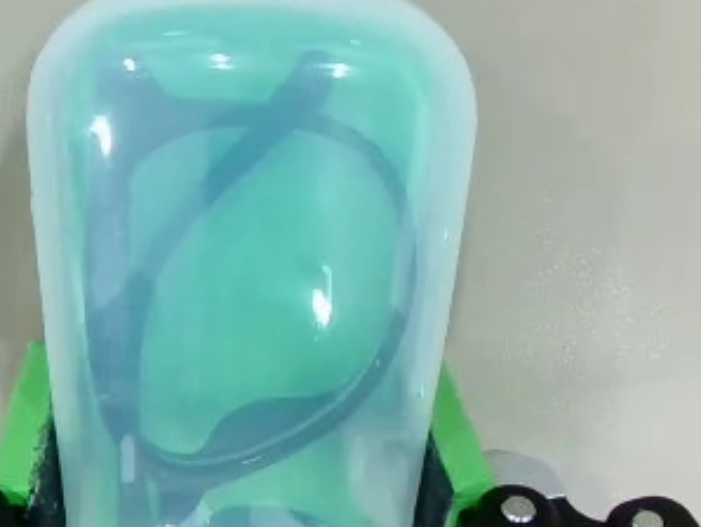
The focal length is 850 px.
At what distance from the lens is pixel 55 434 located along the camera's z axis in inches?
4.68

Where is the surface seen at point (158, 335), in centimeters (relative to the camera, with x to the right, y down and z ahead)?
(-2.6, 1.0, 11.5)

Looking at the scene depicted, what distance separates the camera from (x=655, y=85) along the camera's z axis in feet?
0.45

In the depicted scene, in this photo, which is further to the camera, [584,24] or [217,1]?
[584,24]

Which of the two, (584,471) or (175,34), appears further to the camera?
(584,471)

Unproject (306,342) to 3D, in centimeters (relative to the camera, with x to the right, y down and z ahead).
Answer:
(-0.6, 1.1, 11.8)

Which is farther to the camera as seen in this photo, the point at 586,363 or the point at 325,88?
the point at 586,363

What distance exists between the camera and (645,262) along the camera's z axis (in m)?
0.15

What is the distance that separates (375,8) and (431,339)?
0.05m

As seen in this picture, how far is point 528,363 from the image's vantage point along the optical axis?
0.16 meters

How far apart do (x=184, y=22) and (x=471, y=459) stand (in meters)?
0.07

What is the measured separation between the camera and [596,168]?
0.465ft

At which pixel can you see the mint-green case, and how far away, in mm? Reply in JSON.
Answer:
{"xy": [245, 297], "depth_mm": 115}

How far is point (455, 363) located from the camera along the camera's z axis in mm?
156

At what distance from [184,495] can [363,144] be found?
59 millimetres

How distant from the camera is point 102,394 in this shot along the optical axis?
0.12m

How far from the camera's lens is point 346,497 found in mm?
127
